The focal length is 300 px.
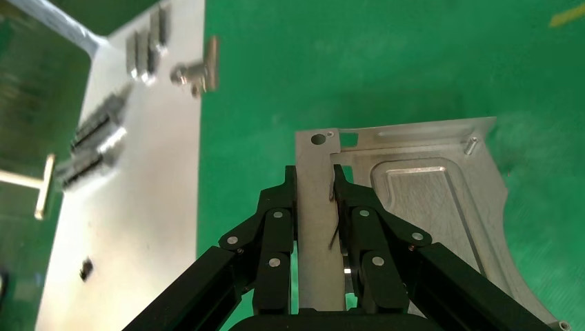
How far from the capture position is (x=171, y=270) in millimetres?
432

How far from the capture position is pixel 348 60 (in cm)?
25.8

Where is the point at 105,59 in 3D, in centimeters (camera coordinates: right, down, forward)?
(-46.0, -26.8, 72.7)

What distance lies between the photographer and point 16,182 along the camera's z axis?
7.514 feet

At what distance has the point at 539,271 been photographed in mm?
159

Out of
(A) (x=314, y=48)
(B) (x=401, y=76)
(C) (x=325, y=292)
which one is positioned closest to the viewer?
(C) (x=325, y=292)

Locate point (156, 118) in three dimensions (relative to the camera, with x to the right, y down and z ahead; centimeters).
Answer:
(-25.2, -9.4, 55.3)

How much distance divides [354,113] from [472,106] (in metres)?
0.082

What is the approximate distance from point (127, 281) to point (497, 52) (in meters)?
0.542

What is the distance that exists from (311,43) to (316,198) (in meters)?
0.190

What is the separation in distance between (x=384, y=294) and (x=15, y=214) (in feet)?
9.902

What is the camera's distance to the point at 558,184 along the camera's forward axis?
167 millimetres

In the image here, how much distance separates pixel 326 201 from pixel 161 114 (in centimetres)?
49.4

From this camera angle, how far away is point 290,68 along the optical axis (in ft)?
0.933

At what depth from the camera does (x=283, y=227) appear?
0.113 m

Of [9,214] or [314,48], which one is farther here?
[9,214]

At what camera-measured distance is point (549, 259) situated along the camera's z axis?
0.159 m

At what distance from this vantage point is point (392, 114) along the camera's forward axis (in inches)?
8.82

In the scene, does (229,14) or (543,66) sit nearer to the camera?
(543,66)

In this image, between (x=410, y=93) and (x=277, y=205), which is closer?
(x=277, y=205)

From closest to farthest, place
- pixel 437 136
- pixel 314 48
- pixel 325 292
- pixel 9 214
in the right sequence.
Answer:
pixel 325 292
pixel 437 136
pixel 314 48
pixel 9 214

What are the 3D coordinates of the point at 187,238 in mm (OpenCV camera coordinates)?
(-154, 101, 435)

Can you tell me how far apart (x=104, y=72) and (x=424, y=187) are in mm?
781
